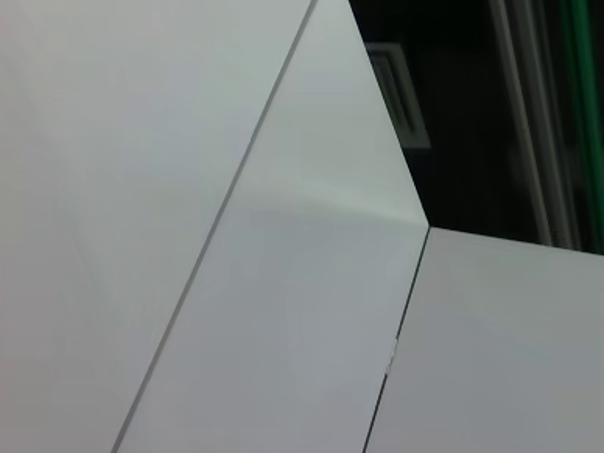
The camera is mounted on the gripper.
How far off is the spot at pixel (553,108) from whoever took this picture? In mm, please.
about 2900 mm

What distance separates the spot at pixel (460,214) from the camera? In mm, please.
about 3583 mm

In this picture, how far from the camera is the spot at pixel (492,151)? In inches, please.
about 124.6 in

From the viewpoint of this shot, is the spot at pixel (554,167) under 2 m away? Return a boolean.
false

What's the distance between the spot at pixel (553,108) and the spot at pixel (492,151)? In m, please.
about 0.318 m

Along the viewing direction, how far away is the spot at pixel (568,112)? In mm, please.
about 3004 mm

